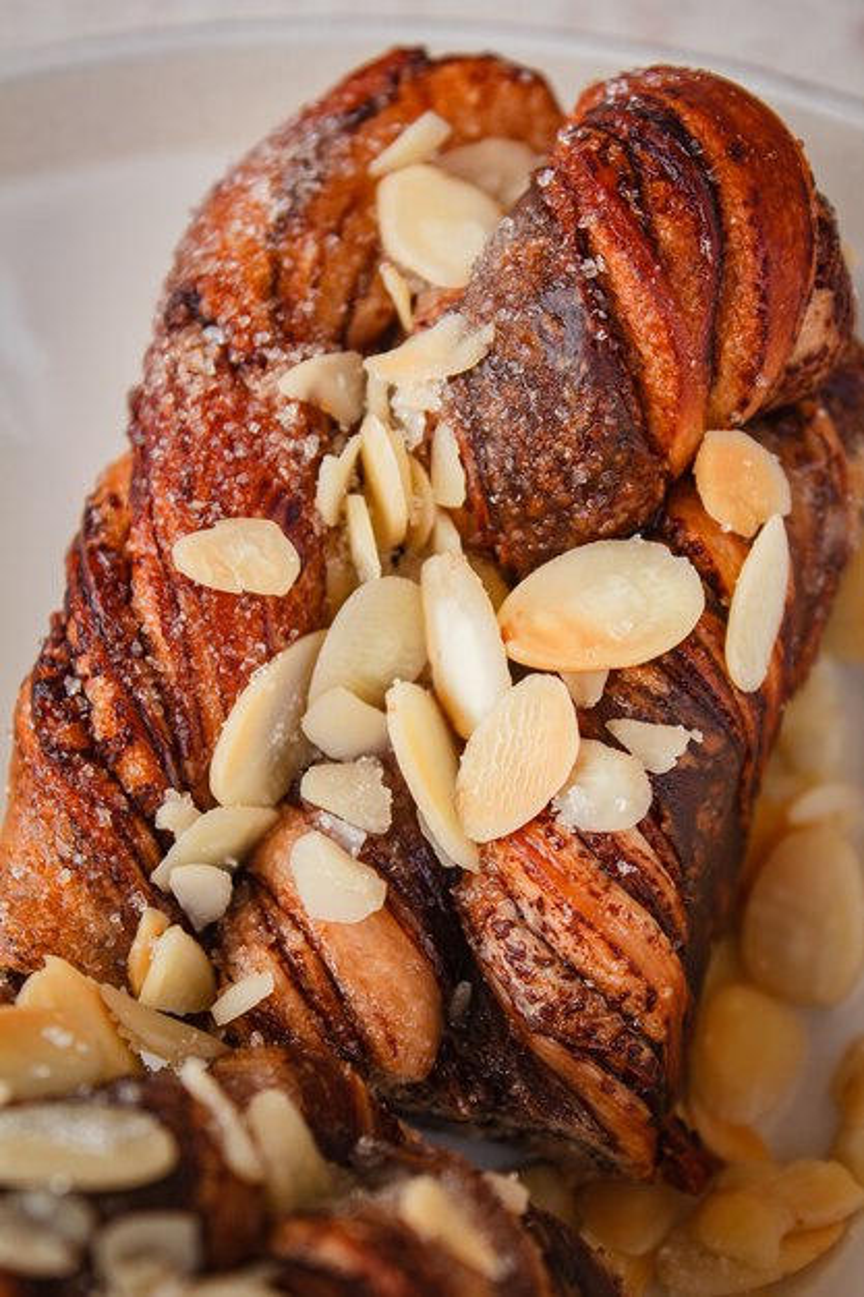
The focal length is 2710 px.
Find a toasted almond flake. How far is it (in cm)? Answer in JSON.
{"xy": [601, 608], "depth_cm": 26.5}
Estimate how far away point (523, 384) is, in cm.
26.7
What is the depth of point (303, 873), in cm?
25.9
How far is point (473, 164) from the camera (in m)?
0.302
